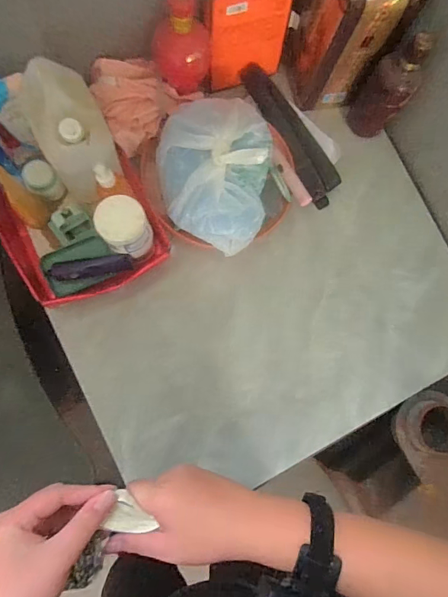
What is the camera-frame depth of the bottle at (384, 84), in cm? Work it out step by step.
Edge pixels: (431, 33), (352, 132)
Real size across the view ≈ 24.2 cm
Apparent size = √((431 − 352)² + (132 − 33)²) = 127 px
Focal length ≈ 400 px
Depth = focal length × real size ÷ apparent size = 400 × 24.2 ÷ 127 = 76.2 cm
